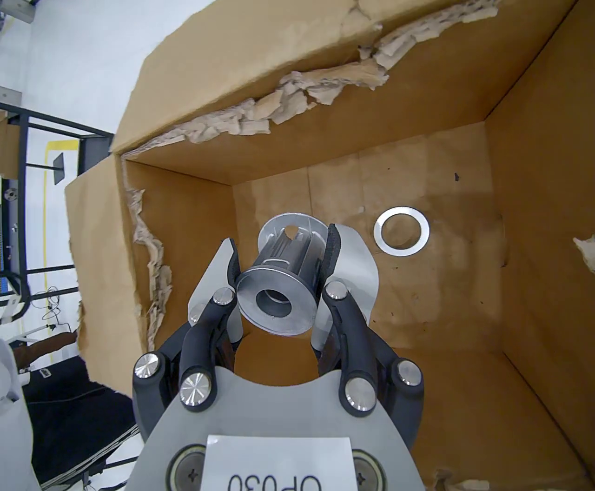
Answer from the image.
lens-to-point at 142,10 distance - 1392 millimetres
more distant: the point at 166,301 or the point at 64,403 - the point at 64,403
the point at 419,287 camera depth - 233 millimetres
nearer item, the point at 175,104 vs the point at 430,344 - the point at 175,104
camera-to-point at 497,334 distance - 203 millimetres
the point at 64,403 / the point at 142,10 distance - 2234 millimetres
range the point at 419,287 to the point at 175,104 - 281 millimetres
